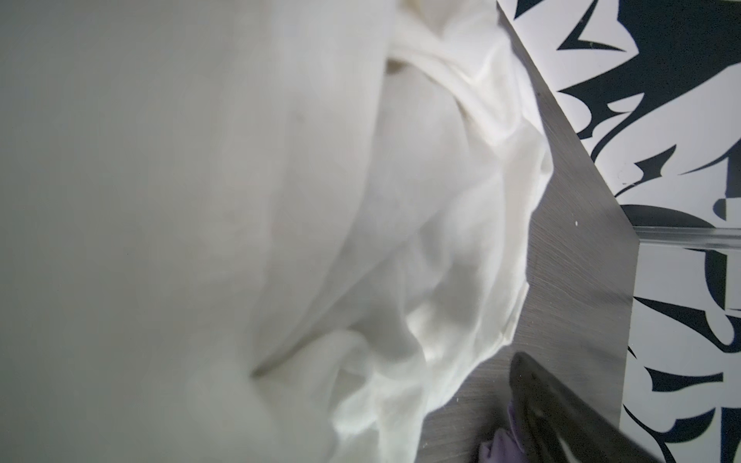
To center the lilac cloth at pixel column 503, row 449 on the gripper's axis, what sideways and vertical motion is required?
The move is 114 mm to the right and 193 mm down.
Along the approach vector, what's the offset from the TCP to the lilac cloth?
The lilac cloth is 61 mm ahead.
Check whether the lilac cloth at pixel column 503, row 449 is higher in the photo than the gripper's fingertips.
No.
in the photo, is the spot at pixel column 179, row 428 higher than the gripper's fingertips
No.
